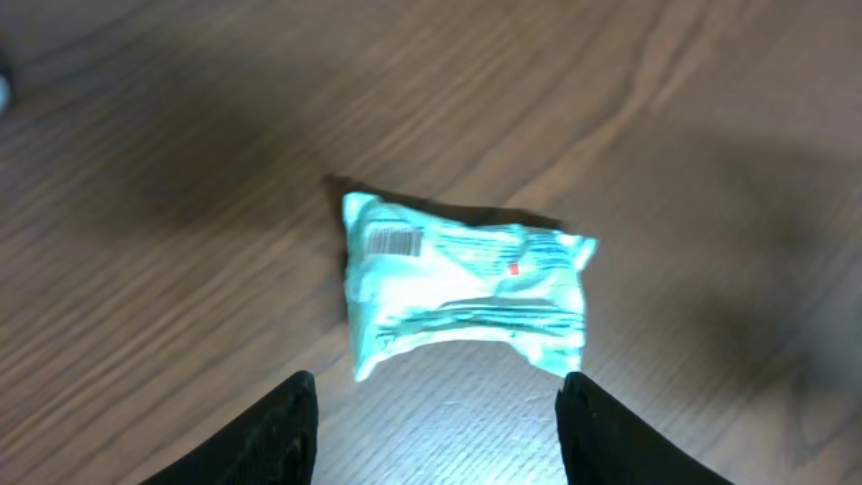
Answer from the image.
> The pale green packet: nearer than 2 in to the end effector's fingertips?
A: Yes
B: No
B
